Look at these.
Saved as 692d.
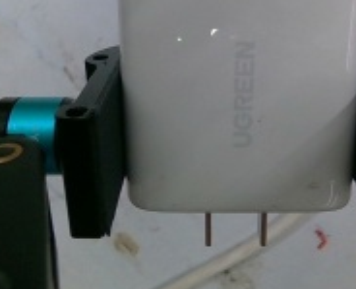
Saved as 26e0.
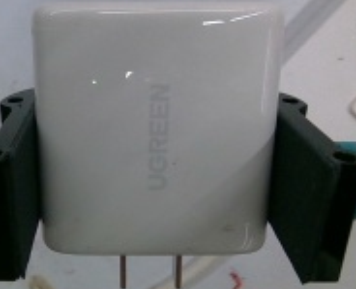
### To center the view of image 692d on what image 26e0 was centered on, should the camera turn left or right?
right

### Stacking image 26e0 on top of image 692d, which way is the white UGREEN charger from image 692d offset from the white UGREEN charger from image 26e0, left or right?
right

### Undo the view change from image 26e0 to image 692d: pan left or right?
right

